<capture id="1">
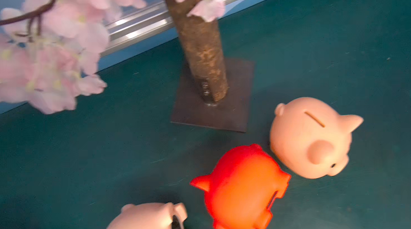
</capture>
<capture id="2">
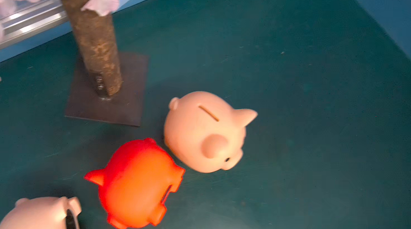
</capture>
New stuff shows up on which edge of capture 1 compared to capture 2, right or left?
left
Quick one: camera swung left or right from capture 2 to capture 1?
left
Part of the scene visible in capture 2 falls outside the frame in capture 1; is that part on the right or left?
right
